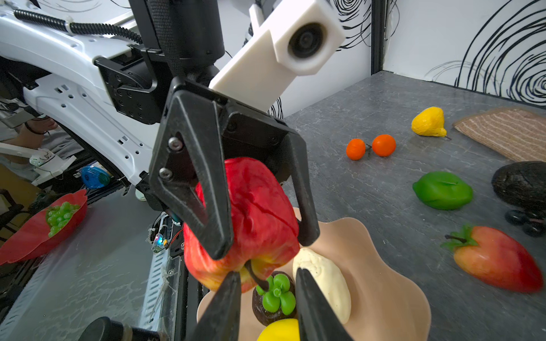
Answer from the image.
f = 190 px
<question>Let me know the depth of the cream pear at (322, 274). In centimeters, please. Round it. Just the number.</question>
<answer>22</answer>
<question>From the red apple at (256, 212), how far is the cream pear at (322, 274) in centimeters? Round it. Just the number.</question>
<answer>17</answer>
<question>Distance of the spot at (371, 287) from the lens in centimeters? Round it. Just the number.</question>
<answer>23</answer>
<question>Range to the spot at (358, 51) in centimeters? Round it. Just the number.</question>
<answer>70</answer>
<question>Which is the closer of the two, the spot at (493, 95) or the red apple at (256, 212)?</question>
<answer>red apple at (256, 212)</answer>
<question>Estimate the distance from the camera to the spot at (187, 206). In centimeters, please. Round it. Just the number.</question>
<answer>10</answer>
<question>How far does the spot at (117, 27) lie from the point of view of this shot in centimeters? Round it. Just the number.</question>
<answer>23</answer>
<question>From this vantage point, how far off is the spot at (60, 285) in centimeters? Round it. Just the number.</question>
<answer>44</answer>
